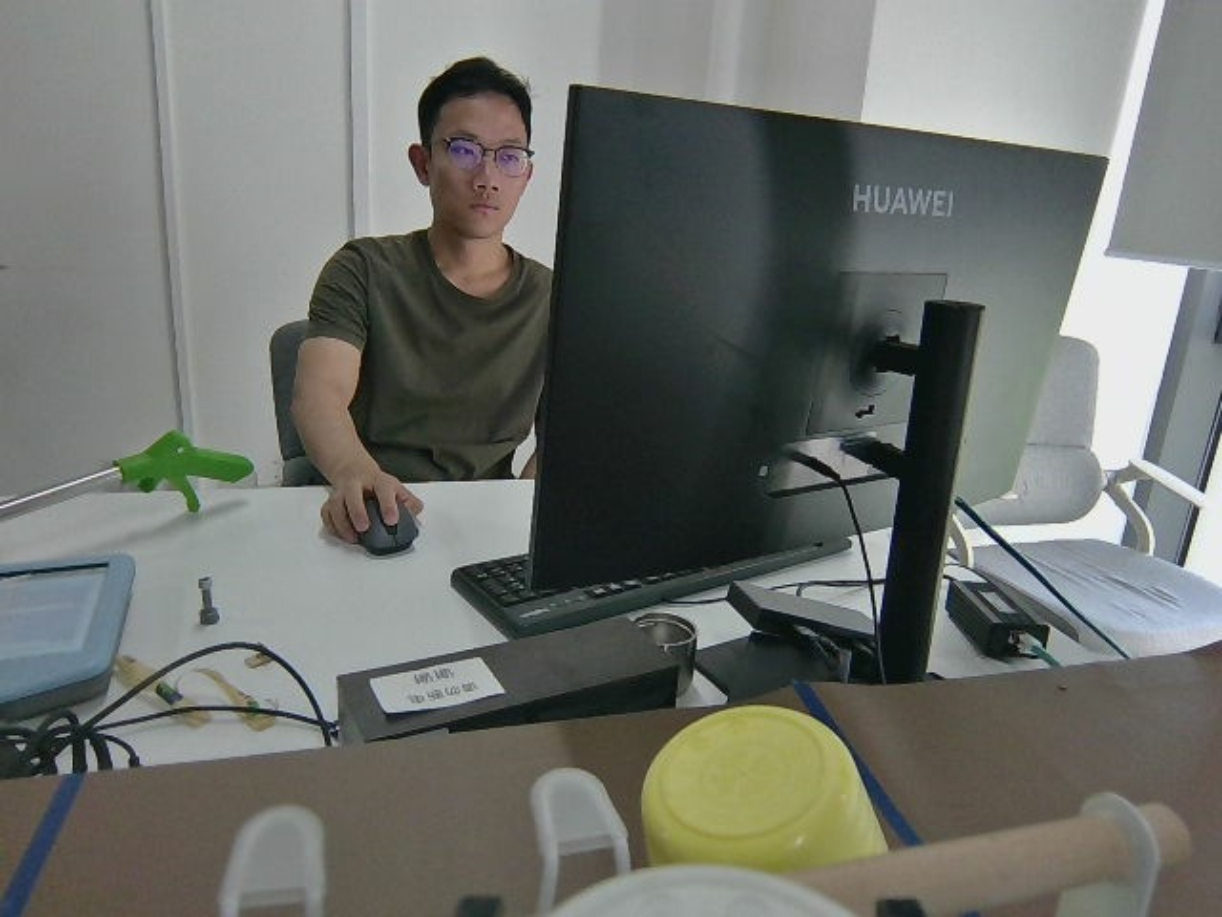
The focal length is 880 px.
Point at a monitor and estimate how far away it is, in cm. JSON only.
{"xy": [745, 249], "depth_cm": 56.8}
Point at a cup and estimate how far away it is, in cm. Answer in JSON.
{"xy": [673, 631], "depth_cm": 73.3}
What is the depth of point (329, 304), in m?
1.364
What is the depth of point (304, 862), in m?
0.190
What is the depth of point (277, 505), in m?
1.055
